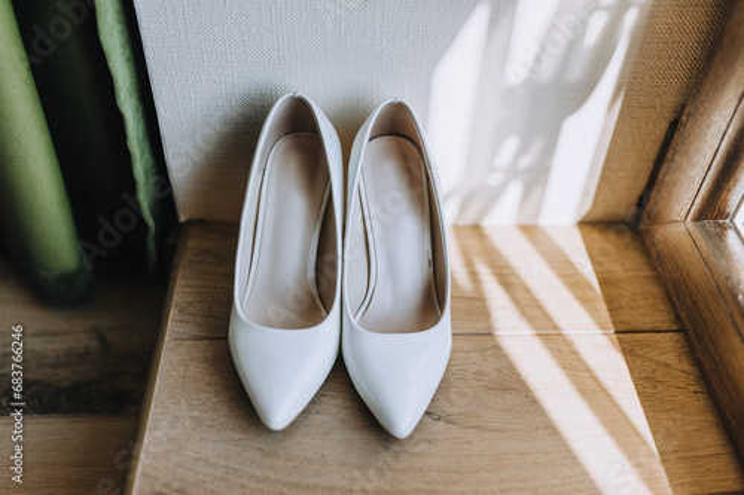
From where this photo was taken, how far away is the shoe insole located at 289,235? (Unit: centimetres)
64.5 cm.
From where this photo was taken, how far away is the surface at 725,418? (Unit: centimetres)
59.4 cm.
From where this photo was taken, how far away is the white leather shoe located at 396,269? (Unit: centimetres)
63.7 cm.
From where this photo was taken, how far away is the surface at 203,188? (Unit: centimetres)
68.3 cm.
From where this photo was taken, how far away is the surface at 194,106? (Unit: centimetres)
63.4 cm.
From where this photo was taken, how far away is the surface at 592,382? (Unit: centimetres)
60.9 cm.
